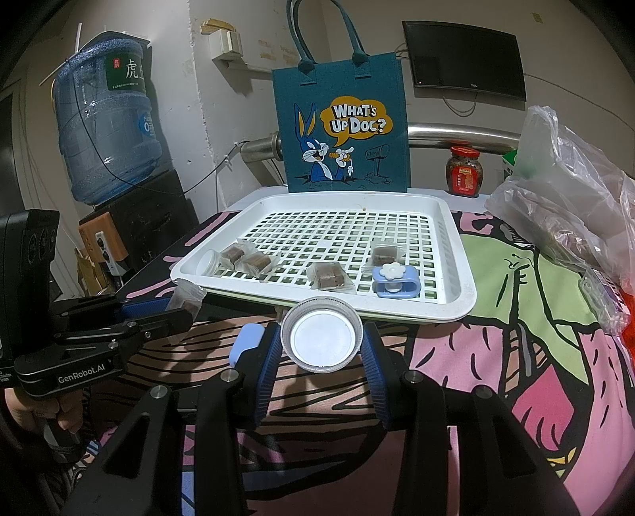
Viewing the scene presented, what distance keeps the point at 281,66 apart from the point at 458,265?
3.092 feet

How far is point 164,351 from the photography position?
196 millimetres

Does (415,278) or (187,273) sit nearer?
(415,278)

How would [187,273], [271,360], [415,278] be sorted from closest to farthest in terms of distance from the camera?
[271,360] < [415,278] < [187,273]

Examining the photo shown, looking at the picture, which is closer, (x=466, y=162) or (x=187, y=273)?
(x=187, y=273)

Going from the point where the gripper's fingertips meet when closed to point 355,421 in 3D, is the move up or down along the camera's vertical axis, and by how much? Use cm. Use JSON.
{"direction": "down", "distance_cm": 6.2}

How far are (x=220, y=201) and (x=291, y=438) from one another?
0.565 meters

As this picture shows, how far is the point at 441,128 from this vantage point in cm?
42.4

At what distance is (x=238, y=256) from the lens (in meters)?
0.273

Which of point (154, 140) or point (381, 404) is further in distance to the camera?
point (154, 140)

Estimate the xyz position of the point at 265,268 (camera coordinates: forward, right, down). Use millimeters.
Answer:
(250, -56, 3)

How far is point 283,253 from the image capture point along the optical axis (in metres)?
0.297

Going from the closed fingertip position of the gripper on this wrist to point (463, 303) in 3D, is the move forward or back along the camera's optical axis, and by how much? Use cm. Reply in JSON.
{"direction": "forward", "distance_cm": 2.7}

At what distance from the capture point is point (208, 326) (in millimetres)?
222

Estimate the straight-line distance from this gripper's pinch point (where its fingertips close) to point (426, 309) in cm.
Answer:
8.0

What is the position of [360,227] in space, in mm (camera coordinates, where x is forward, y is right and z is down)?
(328, 57, -53)

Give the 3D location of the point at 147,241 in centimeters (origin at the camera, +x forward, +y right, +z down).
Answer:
(43.3, -37.3, -5.3)

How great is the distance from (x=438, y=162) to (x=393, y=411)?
5.175 ft

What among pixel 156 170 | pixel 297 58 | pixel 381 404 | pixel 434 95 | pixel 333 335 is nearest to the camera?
pixel 381 404

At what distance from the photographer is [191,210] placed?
0.589 meters

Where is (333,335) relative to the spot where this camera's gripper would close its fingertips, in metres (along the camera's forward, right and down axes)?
(-0.012, 0.006, -0.002)

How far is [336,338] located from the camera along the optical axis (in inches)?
4.60

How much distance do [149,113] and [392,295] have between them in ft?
2.027

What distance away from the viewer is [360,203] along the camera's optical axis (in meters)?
0.373

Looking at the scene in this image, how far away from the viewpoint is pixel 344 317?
0.403 ft

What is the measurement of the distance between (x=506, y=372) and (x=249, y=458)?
190 millimetres

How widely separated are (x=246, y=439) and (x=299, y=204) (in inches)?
14.13
